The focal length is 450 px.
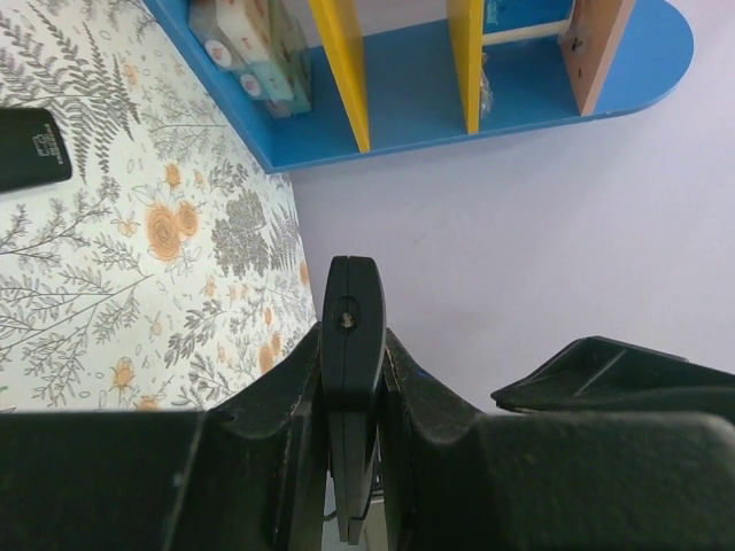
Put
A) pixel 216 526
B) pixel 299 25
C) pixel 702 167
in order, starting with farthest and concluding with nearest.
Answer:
pixel 702 167 → pixel 299 25 → pixel 216 526

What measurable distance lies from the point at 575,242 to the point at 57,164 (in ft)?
2.296

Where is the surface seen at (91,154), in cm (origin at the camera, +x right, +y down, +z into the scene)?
(-17.3, -8.1, 28.9)

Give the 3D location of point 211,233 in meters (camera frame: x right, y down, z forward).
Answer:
(-0.142, -0.045, 0.436)

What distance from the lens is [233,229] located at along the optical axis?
19.11 inches

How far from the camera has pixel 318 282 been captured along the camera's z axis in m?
0.781

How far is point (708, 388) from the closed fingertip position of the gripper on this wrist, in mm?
156

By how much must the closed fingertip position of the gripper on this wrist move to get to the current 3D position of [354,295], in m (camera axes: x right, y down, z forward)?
(0.000, -0.015, -0.053)

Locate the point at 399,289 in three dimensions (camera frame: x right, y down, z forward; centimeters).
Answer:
(7.0, 1.7, 77.9)

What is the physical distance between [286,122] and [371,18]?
0.641ft

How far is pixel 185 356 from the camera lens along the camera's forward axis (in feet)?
1.204

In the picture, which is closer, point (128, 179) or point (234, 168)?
point (128, 179)

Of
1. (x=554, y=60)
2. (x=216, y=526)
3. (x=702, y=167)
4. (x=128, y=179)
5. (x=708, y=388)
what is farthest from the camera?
(x=702, y=167)

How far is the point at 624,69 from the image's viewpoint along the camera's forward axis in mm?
524

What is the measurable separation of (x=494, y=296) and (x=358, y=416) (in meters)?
0.711

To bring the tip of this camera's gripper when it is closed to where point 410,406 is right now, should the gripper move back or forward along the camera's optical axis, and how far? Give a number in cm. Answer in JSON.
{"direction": "back", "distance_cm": 7.0}

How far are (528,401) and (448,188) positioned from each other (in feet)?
1.846

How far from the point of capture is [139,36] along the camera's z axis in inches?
14.00

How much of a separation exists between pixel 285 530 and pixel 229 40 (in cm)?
46.0

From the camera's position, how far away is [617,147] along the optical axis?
2.200 feet

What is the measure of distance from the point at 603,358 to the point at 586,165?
54.2cm

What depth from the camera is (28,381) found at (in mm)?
227

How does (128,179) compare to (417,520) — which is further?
(128,179)

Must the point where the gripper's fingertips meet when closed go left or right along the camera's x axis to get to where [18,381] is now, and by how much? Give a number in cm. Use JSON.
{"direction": "left", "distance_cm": 16.8}

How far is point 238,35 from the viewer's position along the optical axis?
41.8cm

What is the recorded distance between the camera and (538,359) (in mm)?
782

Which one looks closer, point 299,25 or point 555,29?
point 555,29
